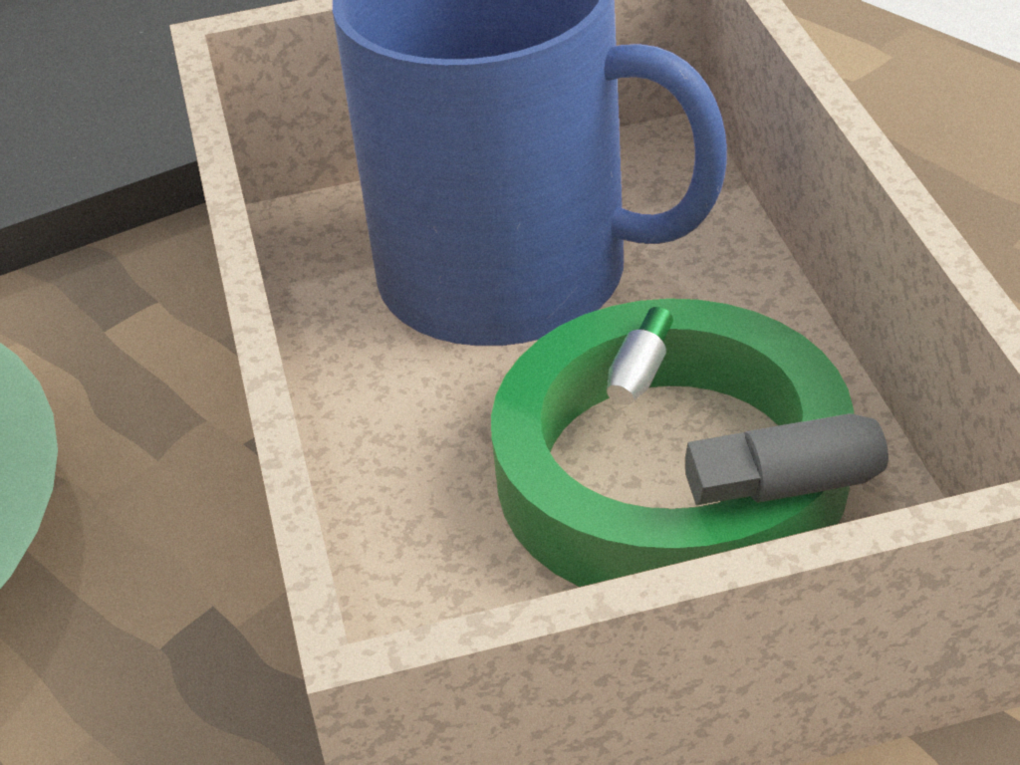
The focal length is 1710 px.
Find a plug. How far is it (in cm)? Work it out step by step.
Position in the image: (786, 459)
Edge pixels: (686, 478), (886, 443)
Apparent size = sqrt((886 - 686)^2 + (478 - 443)^2) = 203 px
Actual size ≈ 5.5 cm
Depth = focal length * actual size / apparent size = 1710 * 5.5 / 203 = 46.3 cm
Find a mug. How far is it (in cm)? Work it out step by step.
Position in the image: (505, 158)
Edge pixels: (361, 182), (723, 123)
Apparent size = sqrt((723 - 361)^2 + (182 - 123)^2) = 367 px
Actual size ≈ 11.6 cm
Depth = focal length * actual size / apparent size = 1710 * 11.6 / 367 = 54.0 cm
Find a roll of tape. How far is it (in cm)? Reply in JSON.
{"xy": [692, 358], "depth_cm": 53.2}
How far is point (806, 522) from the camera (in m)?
0.470
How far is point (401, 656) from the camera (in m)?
0.376
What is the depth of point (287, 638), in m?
0.480
